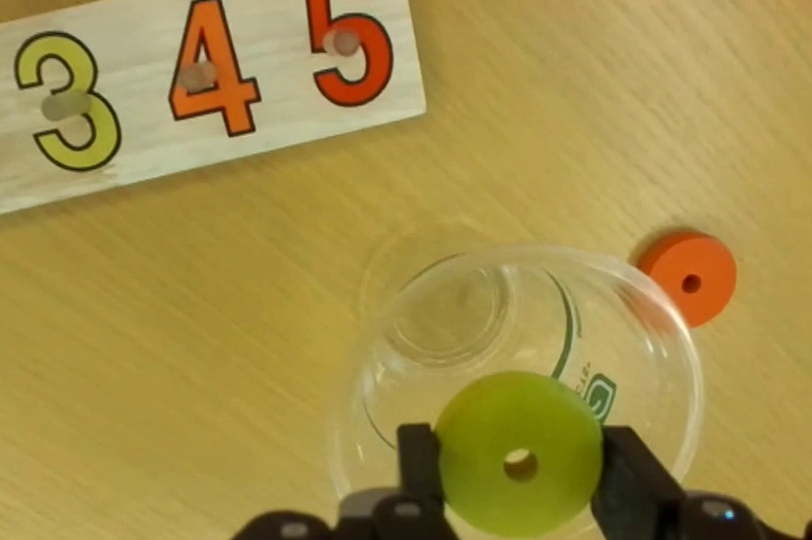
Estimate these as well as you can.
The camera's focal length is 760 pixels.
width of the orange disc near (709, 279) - 1.0 in
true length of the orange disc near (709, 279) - 1.5 in
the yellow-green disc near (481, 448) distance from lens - 6.5 in
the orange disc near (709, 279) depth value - 11.2 in
